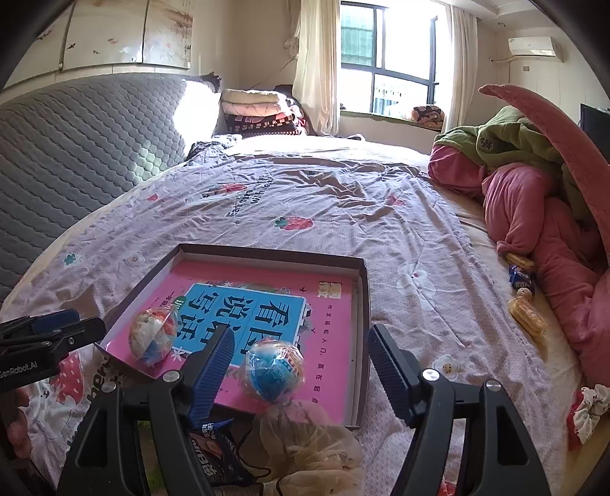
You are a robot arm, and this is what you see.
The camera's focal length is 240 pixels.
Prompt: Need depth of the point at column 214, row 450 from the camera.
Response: approx. 12.3 centimeters

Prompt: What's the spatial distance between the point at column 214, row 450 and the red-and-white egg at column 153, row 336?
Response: approx. 12.5 centimeters

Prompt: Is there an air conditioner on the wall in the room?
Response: Yes, there is an air conditioner on the wall.

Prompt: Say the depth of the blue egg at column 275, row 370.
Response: approx. 15.3 centimeters

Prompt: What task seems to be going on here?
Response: Picking up or placing small wrapped items

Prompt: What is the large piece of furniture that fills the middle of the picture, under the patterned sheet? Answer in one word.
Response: Bed

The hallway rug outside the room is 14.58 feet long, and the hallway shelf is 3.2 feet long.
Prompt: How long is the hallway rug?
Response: The hallway rug is 14.58 feet long.

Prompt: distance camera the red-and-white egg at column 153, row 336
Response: approx. 18.9 centimeters

